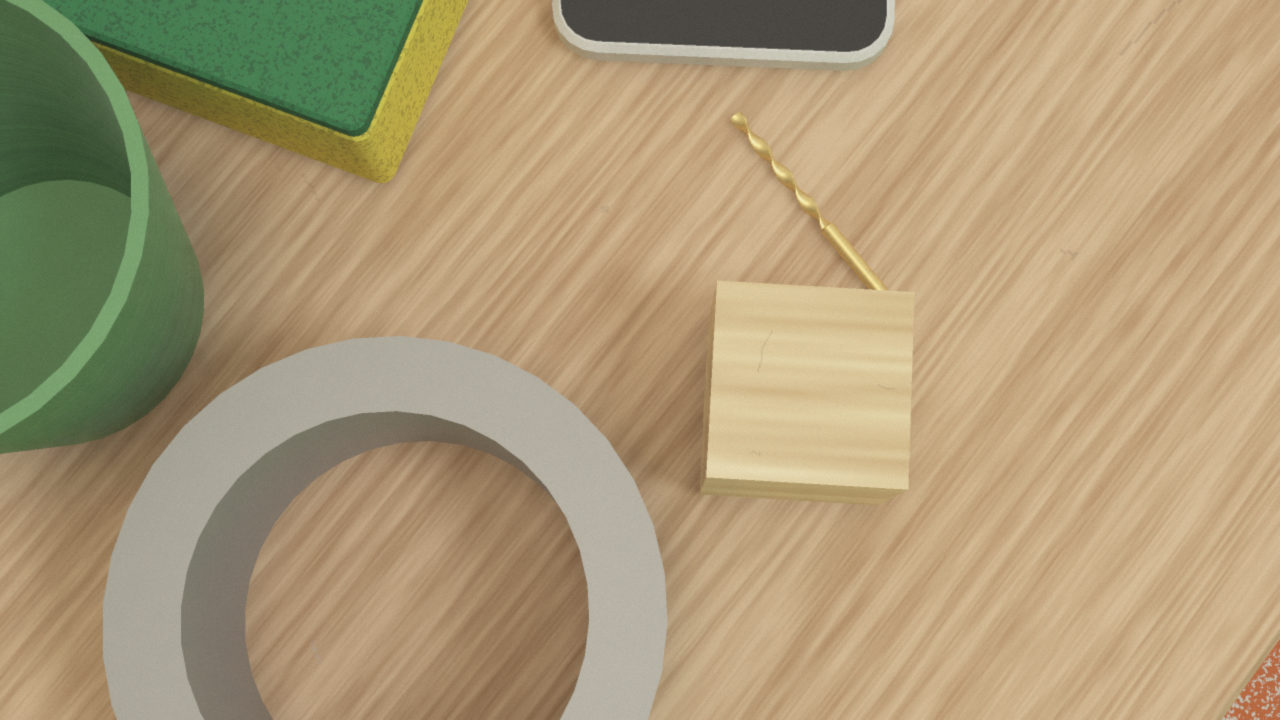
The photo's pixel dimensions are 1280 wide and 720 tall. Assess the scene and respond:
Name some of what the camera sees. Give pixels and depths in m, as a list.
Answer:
- block [807,393]: 0.307 m

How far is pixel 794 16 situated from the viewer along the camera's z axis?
0.353 metres

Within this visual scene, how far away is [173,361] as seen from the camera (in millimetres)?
330

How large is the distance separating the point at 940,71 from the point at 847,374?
0.298 feet

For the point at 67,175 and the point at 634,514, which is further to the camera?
the point at 67,175

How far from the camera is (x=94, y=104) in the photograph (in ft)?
0.983

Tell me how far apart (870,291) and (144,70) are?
0.522 feet

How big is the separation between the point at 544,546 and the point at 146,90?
13.5cm

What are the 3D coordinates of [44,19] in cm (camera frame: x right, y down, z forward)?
(-10.4, -6.0, 27.4)

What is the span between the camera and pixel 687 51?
35.2cm

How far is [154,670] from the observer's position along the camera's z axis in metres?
0.289

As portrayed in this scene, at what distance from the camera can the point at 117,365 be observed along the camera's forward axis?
285mm

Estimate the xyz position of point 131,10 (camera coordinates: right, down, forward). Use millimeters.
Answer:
(-104, -71, 319)

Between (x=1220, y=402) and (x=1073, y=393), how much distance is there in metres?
0.032

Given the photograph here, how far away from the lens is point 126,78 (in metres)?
0.345

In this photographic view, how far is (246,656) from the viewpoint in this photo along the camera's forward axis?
335 millimetres

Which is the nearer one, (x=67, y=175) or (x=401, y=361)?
(x=401, y=361)
